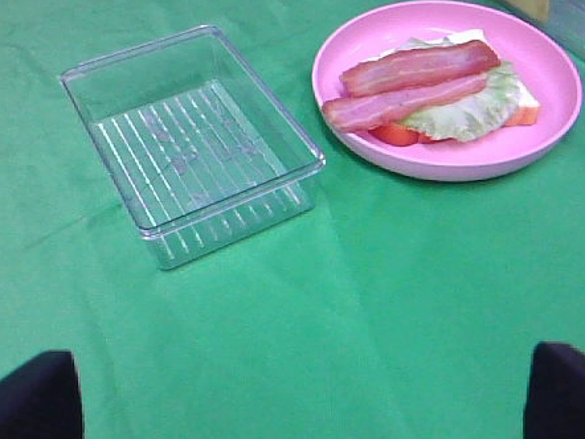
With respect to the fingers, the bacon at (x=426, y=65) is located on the right.
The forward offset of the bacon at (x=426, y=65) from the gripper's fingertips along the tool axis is 0.434 meters.
